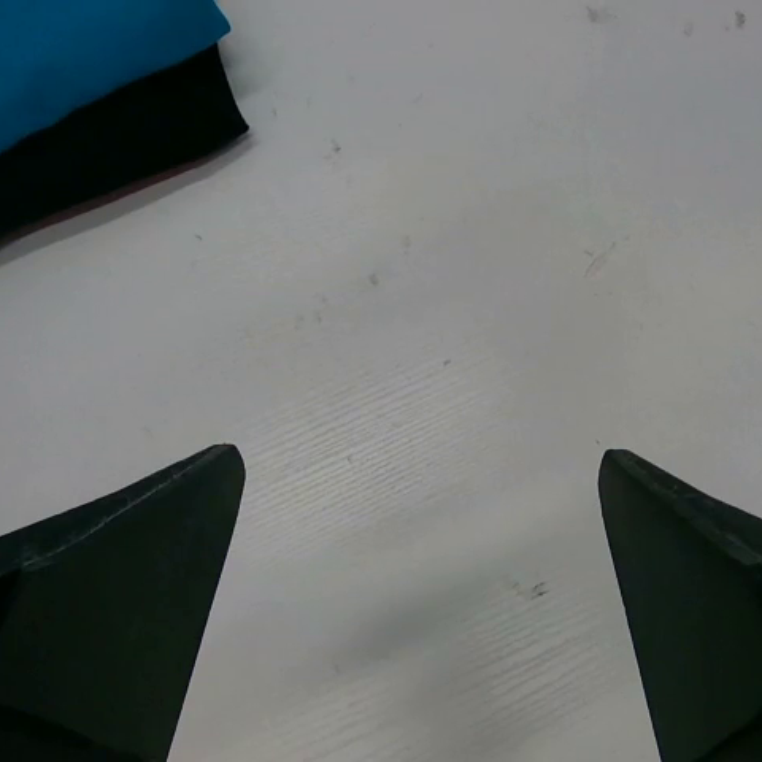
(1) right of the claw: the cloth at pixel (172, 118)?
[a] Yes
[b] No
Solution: [b]
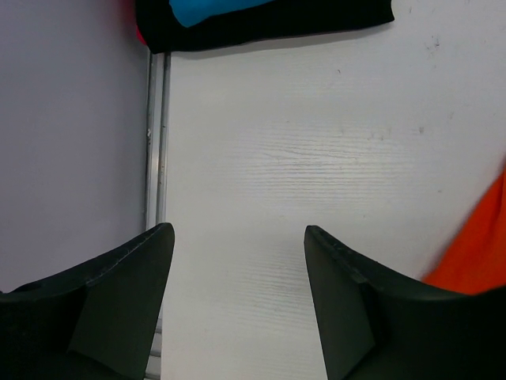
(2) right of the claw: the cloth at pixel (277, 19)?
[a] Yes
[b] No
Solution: [a]
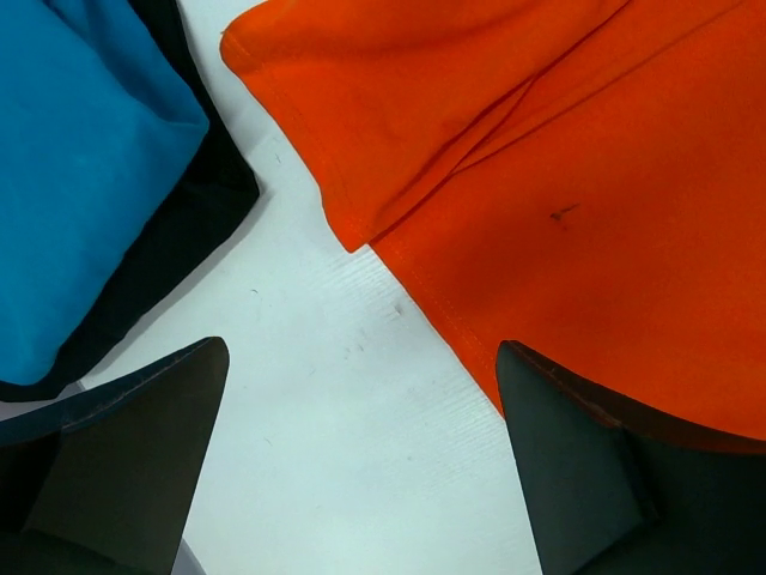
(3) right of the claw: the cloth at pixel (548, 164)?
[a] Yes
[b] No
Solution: [a]
